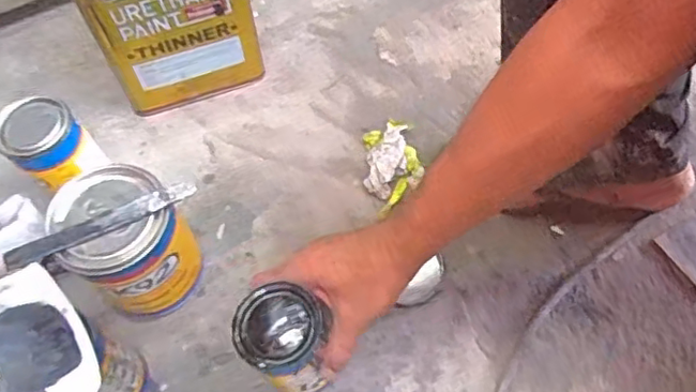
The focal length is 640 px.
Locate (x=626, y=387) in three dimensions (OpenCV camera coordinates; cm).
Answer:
(27.2, 18.6, 62.1)

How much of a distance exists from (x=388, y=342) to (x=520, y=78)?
345 mm

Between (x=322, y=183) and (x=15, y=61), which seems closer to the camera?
(x=322, y=183)

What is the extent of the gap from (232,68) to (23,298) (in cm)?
37.3

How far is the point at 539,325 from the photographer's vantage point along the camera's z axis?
0.64 m

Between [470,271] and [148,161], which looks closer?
[470,271]

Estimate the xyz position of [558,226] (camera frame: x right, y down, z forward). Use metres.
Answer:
(0.228, 0.033, 0.686)

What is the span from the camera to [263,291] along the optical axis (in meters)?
0.55

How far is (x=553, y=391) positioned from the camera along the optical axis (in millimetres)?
625

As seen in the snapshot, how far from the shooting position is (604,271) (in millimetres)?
658

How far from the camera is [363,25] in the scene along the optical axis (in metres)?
0.85

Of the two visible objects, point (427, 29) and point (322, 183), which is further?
point (427, 29)

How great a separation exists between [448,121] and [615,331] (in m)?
0.30

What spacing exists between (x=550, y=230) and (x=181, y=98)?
0.46 metres

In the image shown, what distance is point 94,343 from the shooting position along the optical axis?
531 millimetres

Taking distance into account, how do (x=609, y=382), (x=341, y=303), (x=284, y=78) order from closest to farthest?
(x=341, y=303)
(x=609, y=382)
(x=284, y=78)

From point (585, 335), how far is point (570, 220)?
0.405 ft

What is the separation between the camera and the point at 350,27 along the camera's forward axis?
0.85 m

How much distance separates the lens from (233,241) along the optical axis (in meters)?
0.71

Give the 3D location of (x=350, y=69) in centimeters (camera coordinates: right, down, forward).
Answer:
(0.4, -16.2, 81.5)

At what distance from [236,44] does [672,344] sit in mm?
565

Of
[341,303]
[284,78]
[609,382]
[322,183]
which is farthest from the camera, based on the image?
[284,78]

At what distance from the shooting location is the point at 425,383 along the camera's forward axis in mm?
634
